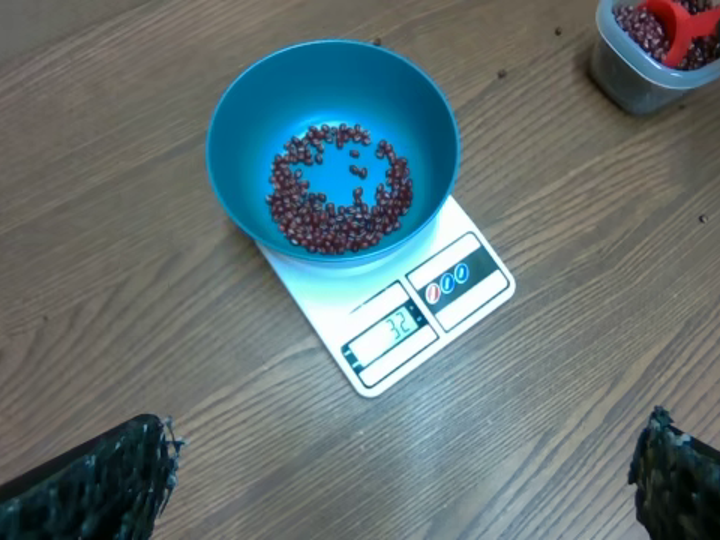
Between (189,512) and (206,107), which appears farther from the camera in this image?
(206,107)

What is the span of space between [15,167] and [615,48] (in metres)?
0.521

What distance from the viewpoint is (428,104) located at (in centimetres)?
34.8

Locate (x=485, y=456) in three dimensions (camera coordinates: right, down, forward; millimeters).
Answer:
(94, 140, 357)

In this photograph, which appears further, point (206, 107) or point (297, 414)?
point (206, 107)

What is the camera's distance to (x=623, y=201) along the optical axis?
41.9 cm

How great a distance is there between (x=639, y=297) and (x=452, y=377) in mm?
176

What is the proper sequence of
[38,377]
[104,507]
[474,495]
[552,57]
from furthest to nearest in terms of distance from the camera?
[552,57]
[38,377]
[474,495]
[104,507]

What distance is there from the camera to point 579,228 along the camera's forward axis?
411mm

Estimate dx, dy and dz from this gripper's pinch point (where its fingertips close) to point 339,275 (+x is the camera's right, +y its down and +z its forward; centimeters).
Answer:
(-2.3, -3.0, 28.5)

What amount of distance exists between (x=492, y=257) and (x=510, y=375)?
95 millimetres

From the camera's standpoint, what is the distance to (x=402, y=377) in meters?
0.365

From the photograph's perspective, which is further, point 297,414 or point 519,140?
point 519,140

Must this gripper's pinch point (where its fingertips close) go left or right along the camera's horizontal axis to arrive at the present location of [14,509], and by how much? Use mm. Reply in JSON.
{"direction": "left", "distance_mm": 51}

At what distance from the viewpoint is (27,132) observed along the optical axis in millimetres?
454

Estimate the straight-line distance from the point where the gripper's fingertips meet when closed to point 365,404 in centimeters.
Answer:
28.5

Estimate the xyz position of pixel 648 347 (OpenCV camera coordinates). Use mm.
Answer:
(238, 64, 378)

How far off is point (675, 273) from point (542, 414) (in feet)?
0.573

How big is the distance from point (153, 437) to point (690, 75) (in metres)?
0.455

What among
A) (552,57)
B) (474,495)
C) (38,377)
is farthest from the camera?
(552,57)

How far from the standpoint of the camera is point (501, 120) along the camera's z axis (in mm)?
447

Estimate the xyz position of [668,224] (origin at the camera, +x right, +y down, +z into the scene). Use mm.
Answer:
(277, -41, 411)

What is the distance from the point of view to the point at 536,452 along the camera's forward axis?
35.6 centimetres

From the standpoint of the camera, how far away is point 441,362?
37.9 centimetres

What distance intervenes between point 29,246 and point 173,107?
167 mm

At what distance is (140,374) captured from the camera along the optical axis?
384 millimetres

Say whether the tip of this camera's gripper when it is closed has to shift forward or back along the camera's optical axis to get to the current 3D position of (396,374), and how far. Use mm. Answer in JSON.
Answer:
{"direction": "forward", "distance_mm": 269}
